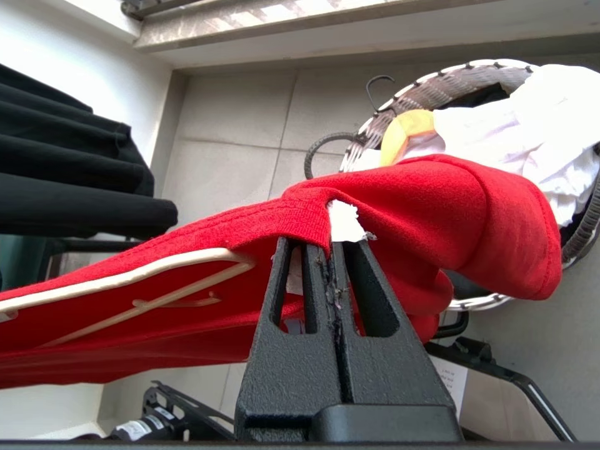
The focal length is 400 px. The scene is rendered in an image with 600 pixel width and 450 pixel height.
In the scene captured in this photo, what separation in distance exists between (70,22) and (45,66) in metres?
0.17

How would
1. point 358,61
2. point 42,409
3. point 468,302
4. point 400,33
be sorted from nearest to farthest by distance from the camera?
point 468,302 < point 400,33 < point 358,61 < point 42,409

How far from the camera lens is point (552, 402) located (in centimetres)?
74.8

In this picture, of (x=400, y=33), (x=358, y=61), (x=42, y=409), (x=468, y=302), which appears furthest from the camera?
(x=42, y=409)

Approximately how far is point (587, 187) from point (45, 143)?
2.447 feet

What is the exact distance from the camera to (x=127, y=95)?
57.02 inches

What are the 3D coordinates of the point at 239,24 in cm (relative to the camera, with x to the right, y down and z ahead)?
(-15.5, -50.9, 101.6)

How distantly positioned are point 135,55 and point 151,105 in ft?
0.60

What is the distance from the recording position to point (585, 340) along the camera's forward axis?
732 millimetres

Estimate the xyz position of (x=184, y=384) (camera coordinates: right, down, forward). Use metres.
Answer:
(-0.422, 0.581, 1.455)

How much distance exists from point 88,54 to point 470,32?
1.19 m

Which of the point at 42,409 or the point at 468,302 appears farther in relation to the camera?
the point at 42,409

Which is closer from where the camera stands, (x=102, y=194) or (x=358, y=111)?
(x=102, y=194)

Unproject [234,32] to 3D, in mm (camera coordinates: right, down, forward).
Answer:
(-172, -503, 1043)

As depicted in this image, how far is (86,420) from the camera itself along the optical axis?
158.5 centimetres

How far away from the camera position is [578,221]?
19.46 inches

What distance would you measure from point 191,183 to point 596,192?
1347 mm

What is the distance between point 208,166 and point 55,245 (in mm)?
621

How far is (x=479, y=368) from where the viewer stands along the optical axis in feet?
2.02

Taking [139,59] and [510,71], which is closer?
[510,71]

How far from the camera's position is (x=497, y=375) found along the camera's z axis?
60.1cm

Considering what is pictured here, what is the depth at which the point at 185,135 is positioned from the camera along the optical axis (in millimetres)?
1604

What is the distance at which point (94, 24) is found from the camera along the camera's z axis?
1.30m
